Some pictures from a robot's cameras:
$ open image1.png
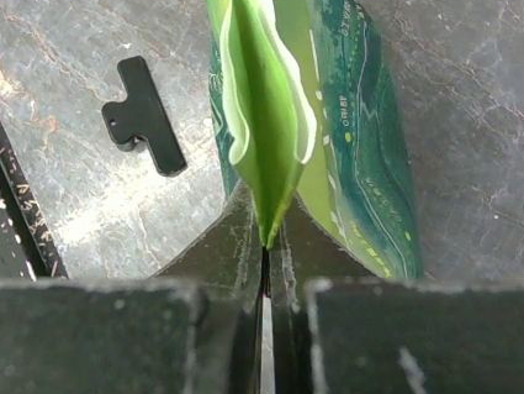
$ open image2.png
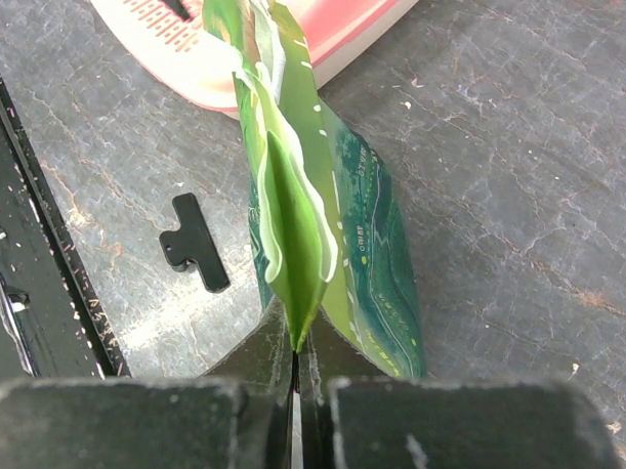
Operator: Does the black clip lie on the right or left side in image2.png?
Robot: left
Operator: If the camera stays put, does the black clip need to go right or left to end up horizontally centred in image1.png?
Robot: right
